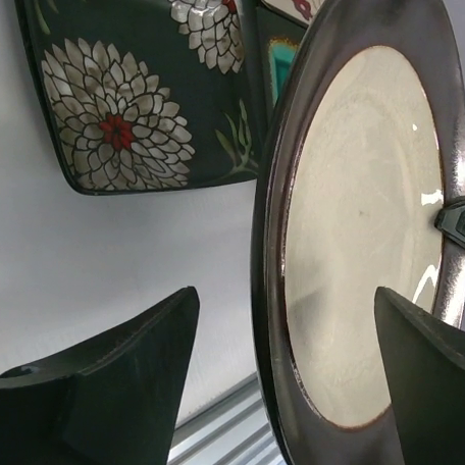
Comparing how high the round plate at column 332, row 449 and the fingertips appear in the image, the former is lower.
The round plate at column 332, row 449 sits 60 mm from the gripper's fingertips.
